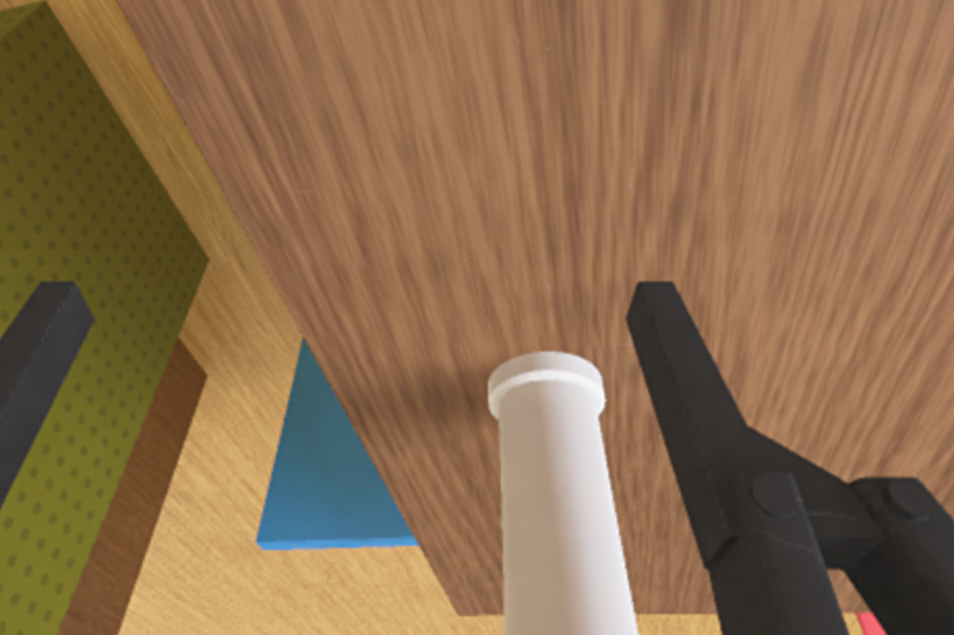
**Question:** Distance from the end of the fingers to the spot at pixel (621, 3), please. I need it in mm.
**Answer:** 254

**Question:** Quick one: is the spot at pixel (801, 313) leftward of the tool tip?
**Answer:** no

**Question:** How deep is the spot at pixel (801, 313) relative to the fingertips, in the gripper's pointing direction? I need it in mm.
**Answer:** 222

